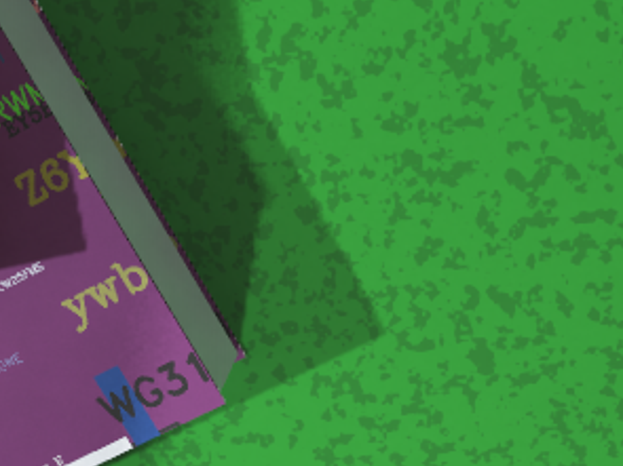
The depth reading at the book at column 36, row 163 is 210 millimetres.
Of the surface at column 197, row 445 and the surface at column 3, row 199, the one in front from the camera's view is the surface at column 3, row 199.
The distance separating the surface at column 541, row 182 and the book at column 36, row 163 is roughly 136 millimetres.
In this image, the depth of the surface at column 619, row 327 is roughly 240 millimetres.
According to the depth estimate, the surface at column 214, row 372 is 229 millimetres from the camera.
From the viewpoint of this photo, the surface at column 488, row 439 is 253 millimetres away.
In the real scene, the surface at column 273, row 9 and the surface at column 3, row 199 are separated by 87 millimetres, point to point.
